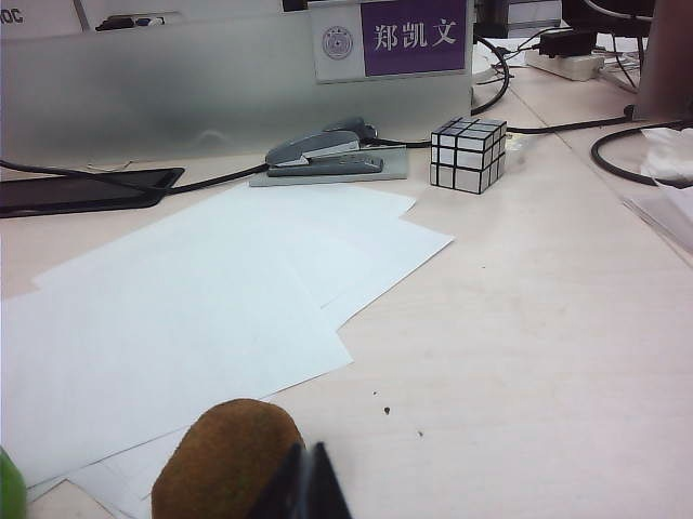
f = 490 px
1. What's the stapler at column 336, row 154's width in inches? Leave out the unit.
2.4
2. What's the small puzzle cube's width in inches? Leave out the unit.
3.0
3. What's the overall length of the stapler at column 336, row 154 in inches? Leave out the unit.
6.2
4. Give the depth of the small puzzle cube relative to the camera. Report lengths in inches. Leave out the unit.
18.8
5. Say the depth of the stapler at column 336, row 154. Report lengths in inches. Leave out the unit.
22.1
